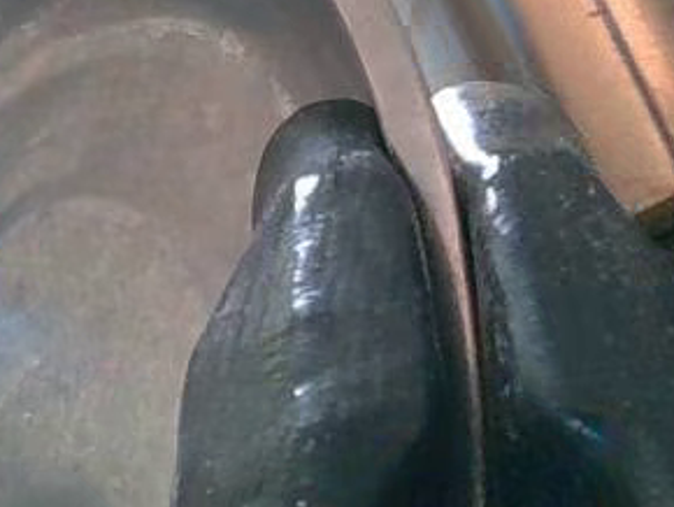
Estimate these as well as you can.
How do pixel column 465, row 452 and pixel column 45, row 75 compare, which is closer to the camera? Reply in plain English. Pixel column 465, row 452.
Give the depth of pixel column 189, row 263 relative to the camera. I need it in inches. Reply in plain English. Estimated at 5.6 inches.
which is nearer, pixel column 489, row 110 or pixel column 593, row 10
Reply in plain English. pixel column 489, row 110
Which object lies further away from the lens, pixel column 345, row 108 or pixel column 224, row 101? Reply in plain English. I think pixel column 224, row 101.
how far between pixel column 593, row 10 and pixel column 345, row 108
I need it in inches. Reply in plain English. The distance is about 10.4 inches.
